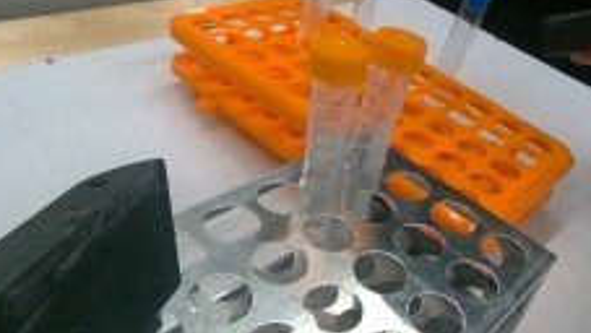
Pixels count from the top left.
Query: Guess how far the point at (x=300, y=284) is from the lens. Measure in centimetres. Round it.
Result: 18 centimetres
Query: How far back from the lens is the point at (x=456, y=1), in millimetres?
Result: 1304 millimetres
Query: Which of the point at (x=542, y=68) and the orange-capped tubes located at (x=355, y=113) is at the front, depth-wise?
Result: the orange-capped tubes located at (x=355, y=113)
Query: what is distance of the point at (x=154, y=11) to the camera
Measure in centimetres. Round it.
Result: 54 centimetres
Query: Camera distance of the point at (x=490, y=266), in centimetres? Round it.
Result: 19 centimetres
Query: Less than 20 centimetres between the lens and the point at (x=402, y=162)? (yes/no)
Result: no
